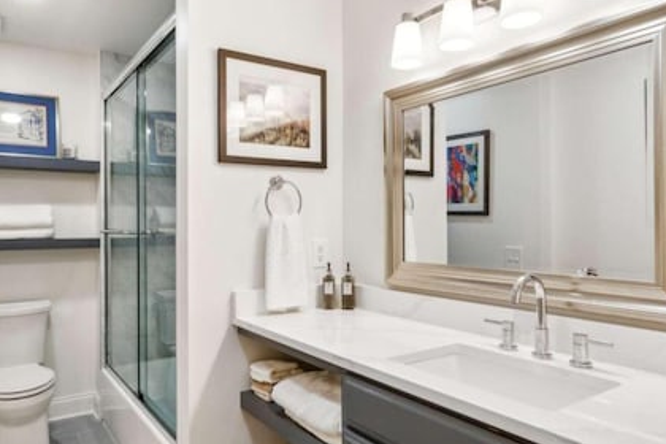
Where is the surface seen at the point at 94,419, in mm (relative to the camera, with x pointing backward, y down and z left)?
(-3071, 1301, 1578)

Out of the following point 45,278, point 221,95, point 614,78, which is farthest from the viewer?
point 45,278

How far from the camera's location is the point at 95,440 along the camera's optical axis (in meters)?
2.77

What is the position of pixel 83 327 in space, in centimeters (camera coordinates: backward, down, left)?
(-316, 72, 170)

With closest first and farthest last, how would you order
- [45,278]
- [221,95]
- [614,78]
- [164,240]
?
1. [614,78]
2. [221,95]
3. [164,240]
4. [45,278]

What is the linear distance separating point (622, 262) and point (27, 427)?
2715 mm

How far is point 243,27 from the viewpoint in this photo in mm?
1923

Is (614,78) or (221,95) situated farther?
(221,95)

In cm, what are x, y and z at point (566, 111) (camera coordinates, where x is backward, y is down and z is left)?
(-148, -33, -69)

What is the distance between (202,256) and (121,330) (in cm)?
149

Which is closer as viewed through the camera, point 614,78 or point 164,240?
point 614,78

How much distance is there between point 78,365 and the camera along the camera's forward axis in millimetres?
3145

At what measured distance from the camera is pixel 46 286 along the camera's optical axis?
9.92 feet

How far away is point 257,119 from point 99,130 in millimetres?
1814

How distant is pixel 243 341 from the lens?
1.93 m

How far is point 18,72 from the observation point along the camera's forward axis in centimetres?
296

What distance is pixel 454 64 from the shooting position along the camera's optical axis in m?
1.78

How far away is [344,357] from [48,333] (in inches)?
101

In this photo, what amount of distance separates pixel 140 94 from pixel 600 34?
2228 mm

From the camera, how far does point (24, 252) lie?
9.62 feet

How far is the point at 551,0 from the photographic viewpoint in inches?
58.6

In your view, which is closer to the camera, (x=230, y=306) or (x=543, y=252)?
(x=543, y=252)

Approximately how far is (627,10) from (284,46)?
1.24 m
